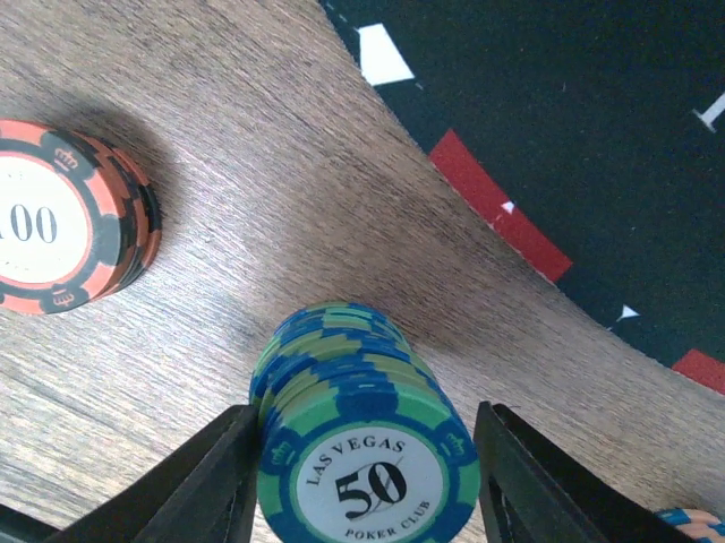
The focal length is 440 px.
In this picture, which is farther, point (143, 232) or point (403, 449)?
point (143, 232)

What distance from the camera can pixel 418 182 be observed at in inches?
4.07

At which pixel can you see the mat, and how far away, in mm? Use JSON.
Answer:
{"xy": [566, 136], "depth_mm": 98}

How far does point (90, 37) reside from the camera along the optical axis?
0.309 ft

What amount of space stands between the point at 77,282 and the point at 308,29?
0.072 m

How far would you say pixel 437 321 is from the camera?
0.372ft

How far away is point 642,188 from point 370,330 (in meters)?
0.071

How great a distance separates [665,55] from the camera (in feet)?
0.308

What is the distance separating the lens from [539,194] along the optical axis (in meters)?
0.102

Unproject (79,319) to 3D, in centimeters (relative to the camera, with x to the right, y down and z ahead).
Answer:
(-7.2, 1.2, 11.2)

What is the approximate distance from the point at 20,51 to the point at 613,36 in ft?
0.417

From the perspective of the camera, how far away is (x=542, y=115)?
0.318 feet

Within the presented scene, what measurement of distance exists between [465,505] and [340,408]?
3.1 cm

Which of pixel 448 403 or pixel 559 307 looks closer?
pixel 448 403

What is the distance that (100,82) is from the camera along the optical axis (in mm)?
97

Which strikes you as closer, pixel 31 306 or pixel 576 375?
pixel 31 306

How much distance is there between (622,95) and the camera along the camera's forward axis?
3.77 inches

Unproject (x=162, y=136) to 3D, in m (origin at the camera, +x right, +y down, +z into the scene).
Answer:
(-0.045, -0.031, 0.100)
